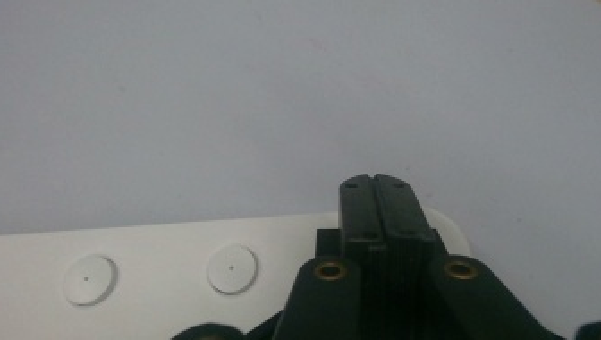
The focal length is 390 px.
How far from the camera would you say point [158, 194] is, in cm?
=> 16.7 centimeters
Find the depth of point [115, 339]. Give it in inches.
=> 4.3 inches
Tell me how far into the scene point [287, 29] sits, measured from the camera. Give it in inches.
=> 8.2 inches
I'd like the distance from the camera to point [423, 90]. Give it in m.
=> 0.185 meters
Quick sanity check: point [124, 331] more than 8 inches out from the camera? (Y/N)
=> N
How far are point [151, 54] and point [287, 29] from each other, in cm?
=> 7.0 centimeters
